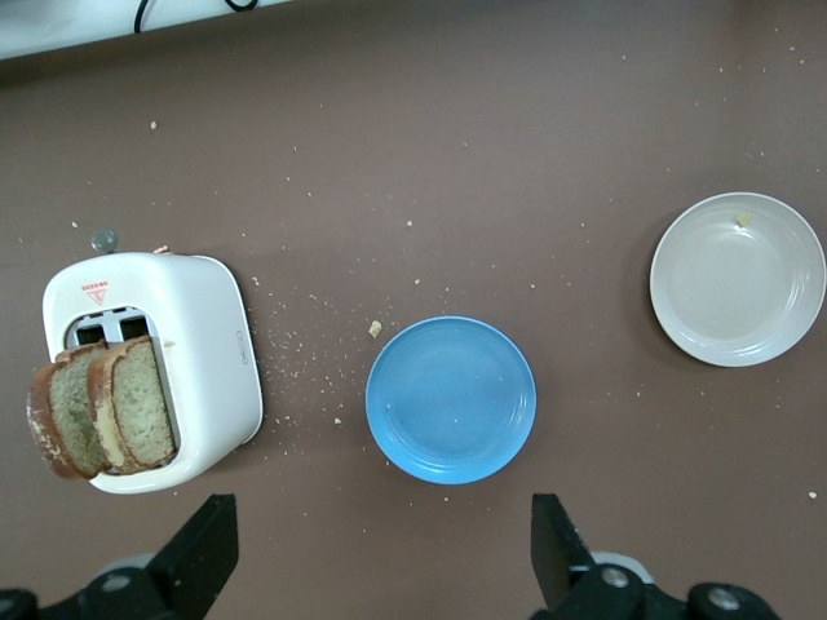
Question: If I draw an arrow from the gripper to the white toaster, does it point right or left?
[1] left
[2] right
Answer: [1] left

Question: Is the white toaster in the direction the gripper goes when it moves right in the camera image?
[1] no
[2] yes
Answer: [1] no

